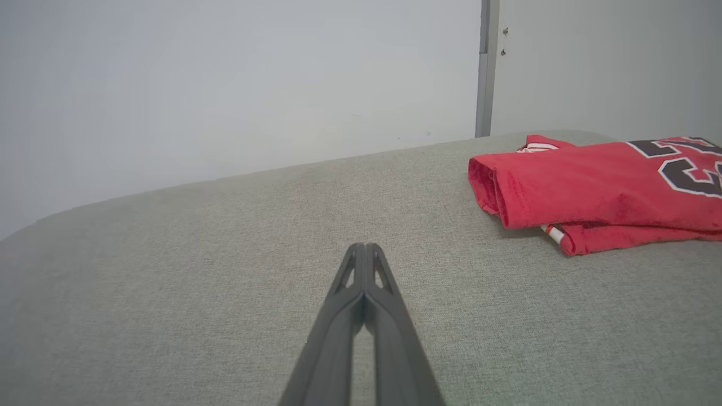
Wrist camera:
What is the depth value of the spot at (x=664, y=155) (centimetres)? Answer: That's 23.7 centimetres.
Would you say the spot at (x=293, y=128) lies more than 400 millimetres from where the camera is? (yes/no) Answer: Yes
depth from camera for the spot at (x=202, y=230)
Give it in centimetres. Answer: Close to 32.4 centimetres.
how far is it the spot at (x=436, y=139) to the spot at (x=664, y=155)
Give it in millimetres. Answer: That's roughly 406 millimetres.
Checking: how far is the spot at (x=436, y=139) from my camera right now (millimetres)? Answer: Roughly 616 millimetres.
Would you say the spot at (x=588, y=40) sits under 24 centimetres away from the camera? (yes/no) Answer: No
